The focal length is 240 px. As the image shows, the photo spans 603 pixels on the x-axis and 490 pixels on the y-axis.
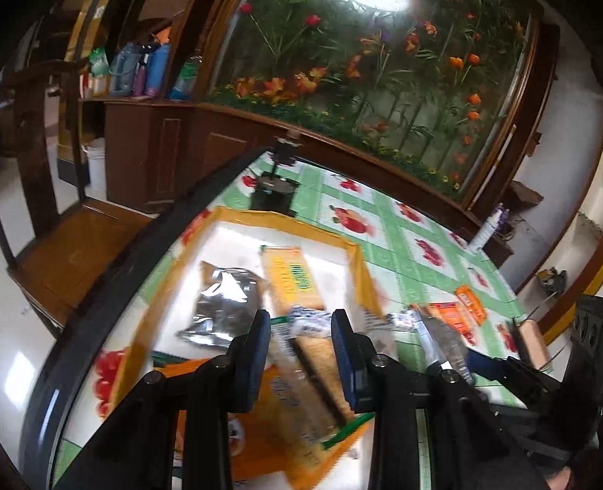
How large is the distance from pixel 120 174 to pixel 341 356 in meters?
1.672

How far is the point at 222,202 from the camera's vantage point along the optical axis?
0.323m

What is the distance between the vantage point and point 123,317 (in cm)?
14.4

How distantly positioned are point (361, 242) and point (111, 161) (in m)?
1.607

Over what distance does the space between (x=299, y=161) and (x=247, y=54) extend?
37.34 inches

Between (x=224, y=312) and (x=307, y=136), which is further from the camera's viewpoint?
(x=307, y=136)

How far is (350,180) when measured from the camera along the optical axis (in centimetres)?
64.7

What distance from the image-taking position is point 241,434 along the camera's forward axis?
10.3 cm

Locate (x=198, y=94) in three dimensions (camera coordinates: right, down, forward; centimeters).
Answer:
(-58.3, -86.4, 105.3)

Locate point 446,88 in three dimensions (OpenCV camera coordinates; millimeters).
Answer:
(862, -946, 976)

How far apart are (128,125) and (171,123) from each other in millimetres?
281

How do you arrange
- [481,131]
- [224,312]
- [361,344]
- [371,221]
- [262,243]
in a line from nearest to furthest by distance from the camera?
[361,344] < [224,312] < [262,243] < [371,221] < [481,131]

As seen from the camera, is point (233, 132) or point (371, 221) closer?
point (371, 221)

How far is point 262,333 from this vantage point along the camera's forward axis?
0.331 feet

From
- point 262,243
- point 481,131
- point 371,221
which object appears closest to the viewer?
point 262,243

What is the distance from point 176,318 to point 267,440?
0.403 ft

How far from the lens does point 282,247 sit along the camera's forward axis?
27.2 centimetres

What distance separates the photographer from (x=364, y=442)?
0.140m

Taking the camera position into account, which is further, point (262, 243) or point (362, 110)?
point (362, 110)

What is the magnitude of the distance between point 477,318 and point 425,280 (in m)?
0.140

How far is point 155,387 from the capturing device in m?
0.060

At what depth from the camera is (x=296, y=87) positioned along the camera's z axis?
3.489 ft

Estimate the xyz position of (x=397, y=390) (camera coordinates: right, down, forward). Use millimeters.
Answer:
(30, 45, 59)
